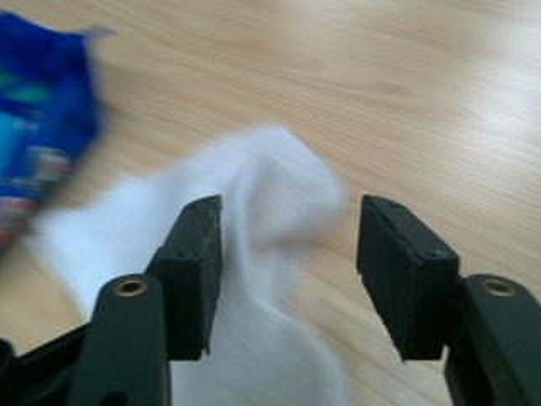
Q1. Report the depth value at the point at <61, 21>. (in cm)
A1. 25.3 cm or so.

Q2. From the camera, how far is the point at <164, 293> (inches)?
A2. I'd say 2.7 in.

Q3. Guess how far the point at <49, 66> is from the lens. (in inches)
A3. I'd say 7.1 in.

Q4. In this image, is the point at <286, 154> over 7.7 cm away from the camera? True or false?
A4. True

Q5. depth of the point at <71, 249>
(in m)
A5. It's roughly 0.146 m from the lens.

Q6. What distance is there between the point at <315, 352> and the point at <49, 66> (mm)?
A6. Somewhere around 182 mm.

